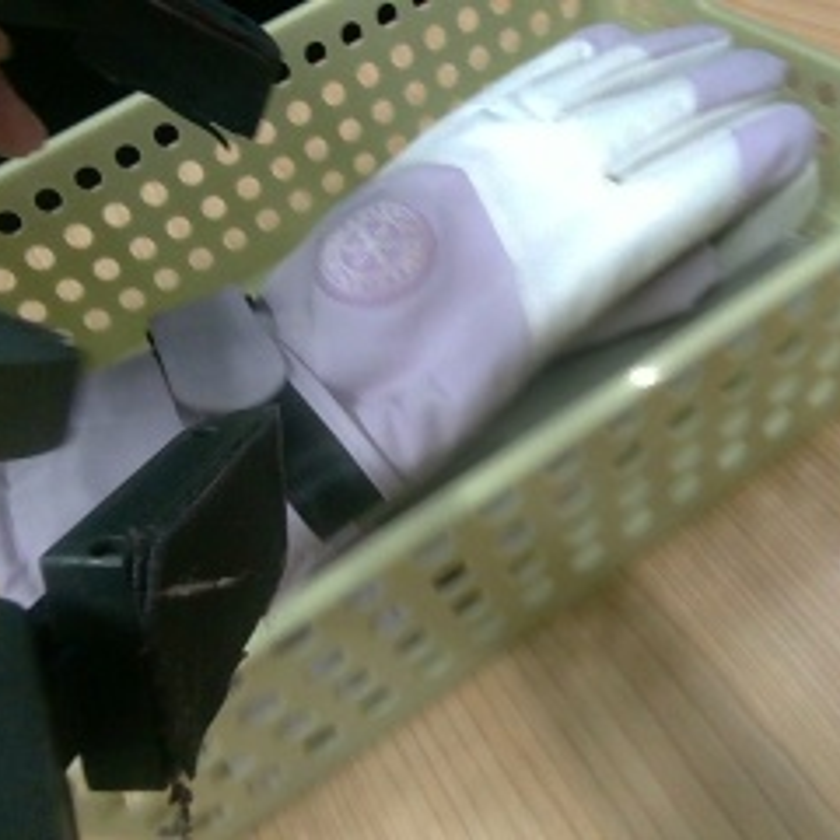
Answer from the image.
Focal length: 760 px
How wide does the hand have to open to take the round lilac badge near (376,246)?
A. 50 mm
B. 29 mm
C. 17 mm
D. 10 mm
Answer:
B. 29 mm
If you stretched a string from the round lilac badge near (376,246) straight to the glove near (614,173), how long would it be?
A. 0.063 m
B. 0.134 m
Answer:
A. 0.063 m
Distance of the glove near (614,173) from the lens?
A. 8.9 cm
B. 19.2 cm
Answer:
B. 19.2 cm
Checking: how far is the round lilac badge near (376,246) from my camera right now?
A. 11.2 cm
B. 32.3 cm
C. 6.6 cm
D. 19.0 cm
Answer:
D. 19.0 cm
